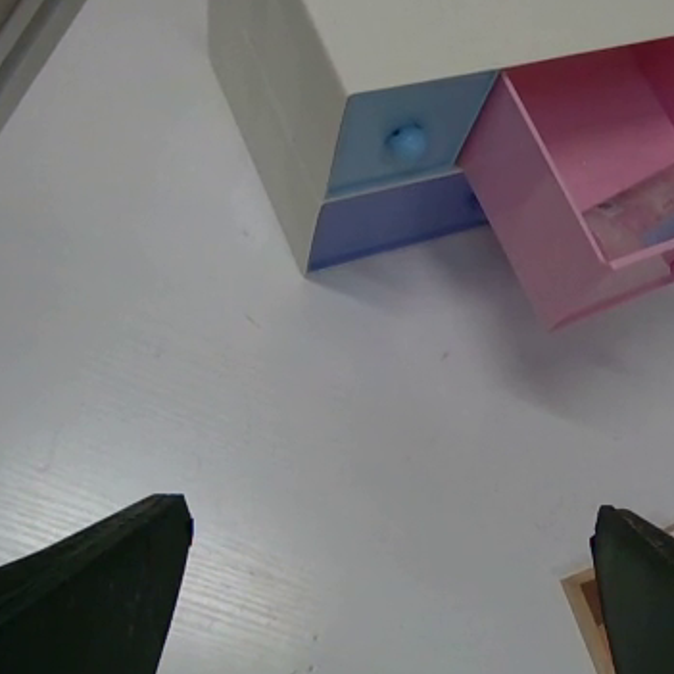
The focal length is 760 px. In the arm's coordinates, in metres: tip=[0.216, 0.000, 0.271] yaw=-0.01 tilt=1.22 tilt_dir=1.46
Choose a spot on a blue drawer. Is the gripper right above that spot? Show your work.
Blue drawer: pixel (402, 144)
Spot straight below the gripper: (272, 624)
Offset right in the picture: about 0.034 m
Offset up in the picture: about 0.207 m
Picture right, in the arm's axes = (cos(yaw), sin(yaw)) = (cos(-0.01), sin(-0.01)) = (1.000, -0.010)
Picture up, in the arm's axes = (-sin(yaw), cos(yaw)) = (0.010, 1.000)
Move = offset right * picture right + offset up * picture up = 0.034 * (1.000, -0.010) + 0.207 * (0.010, 1.000) = (0.036, 0.207) m
New position = tip + move = (0.216, 0.000) + (0.036, 0.207) = (0.252, 0.207) m
Length of the move = sqrt(0.036^2 + 0.207^2) = 0.210 m
Lined up (within 0.02 m)? 0.210 >= 0.02, so no
